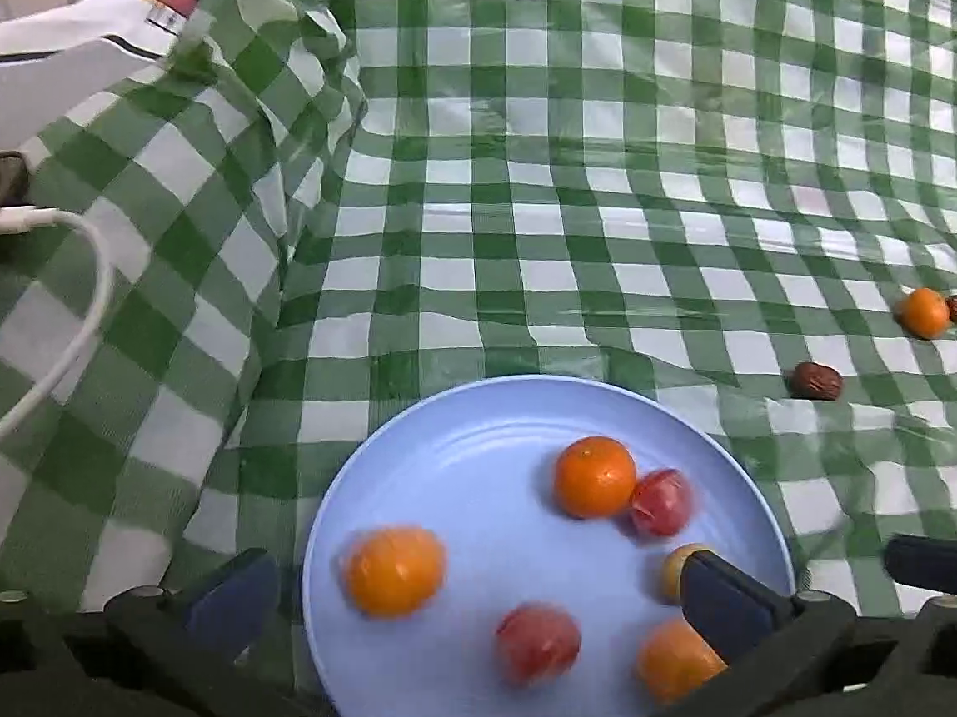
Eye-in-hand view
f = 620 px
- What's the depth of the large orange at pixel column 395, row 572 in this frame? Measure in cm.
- 21.6 cm.
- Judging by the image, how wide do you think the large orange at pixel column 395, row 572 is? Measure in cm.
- 4.0 cm.
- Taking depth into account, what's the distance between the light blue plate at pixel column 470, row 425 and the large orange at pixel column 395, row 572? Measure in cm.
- 8.8 cm.
